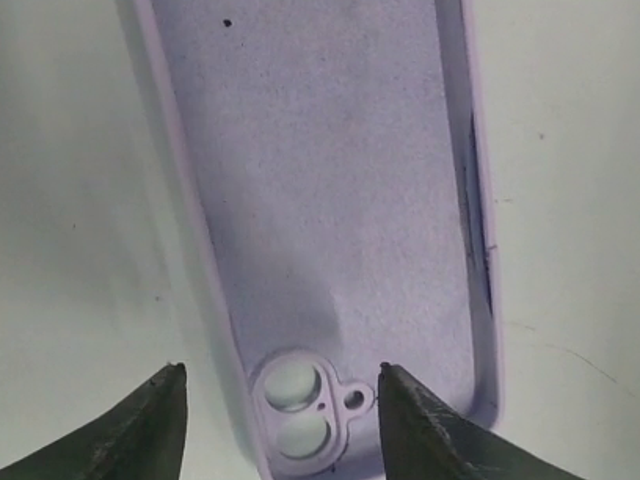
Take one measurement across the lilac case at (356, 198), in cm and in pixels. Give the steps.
True span ≈ 7.6 cm
Endpoints: (196, 216), (477, 185)
Span in pixels = √((477 - 196)² + (216 - 185)²) = 283 px
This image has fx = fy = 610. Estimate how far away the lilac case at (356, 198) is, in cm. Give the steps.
Distance from the camera = focal length × true span / span in pixels = 610 × 7.6 / 283 = 16.4 cm
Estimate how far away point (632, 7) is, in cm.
15.8
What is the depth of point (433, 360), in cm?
18.0
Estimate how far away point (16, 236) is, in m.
0.146
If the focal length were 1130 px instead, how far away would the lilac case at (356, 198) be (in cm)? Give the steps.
Distance from the camera = focal length × true span / span in pixels = 1130 × 7.6 / 283 = 30.3 cm
